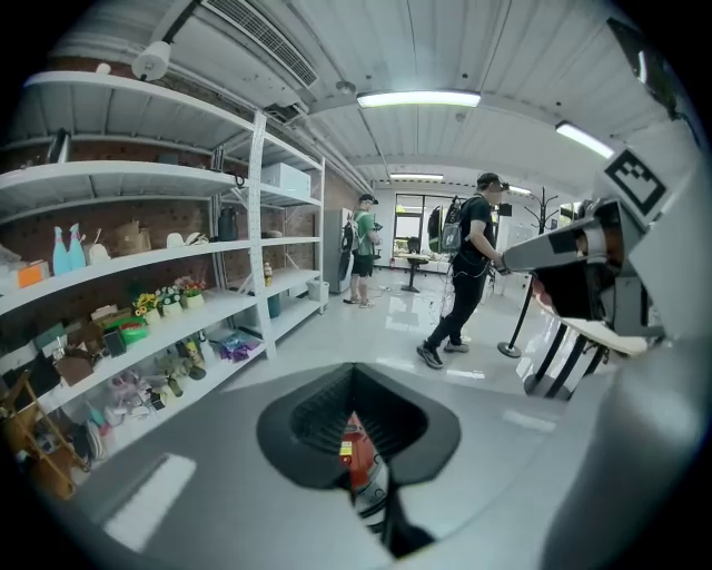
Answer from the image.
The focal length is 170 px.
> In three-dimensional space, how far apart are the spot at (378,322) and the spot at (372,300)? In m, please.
Close to 0.763 m.
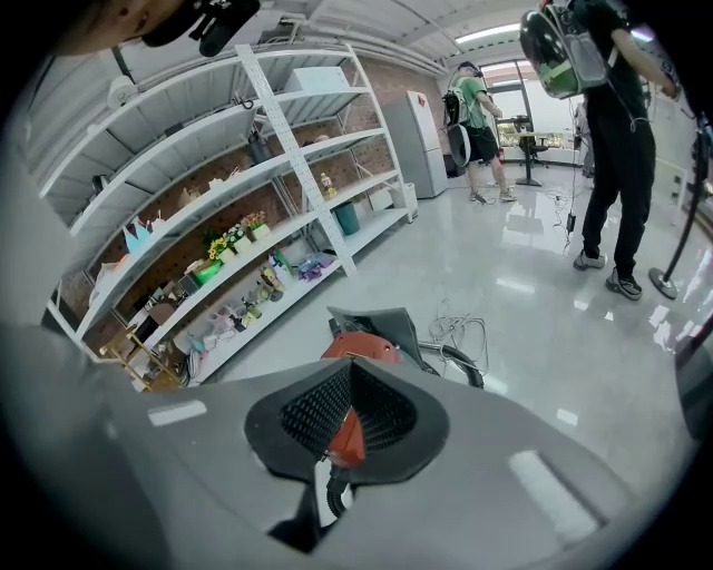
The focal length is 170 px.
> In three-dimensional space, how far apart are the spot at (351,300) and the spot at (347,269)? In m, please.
Close to 0.310 m.
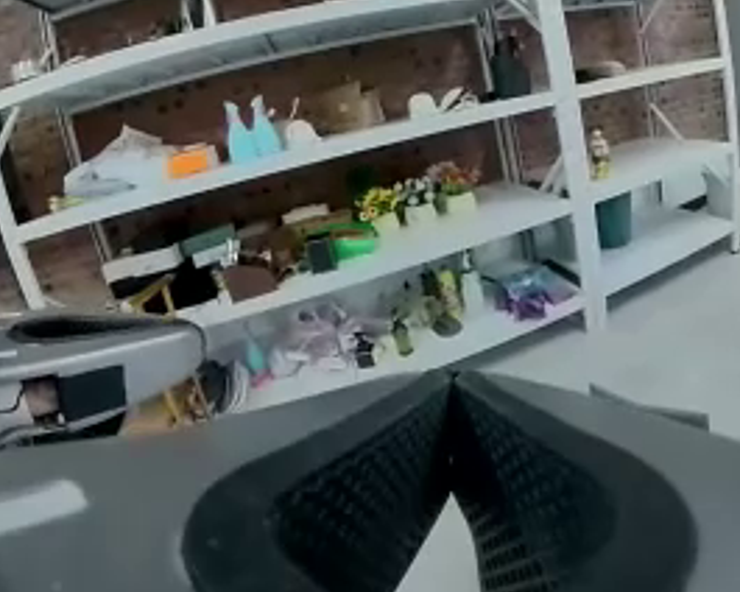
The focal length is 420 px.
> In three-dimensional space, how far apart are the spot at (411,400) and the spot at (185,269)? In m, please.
Close to 1.758 m.
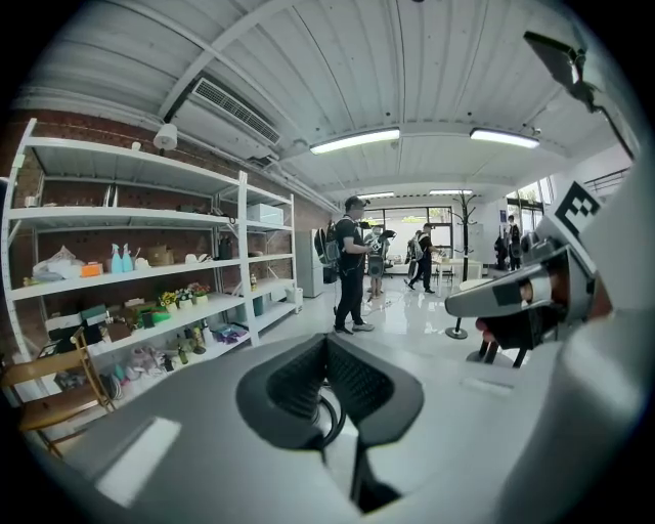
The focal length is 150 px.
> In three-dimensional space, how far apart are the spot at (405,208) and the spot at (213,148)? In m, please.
Close to 5.774 m.
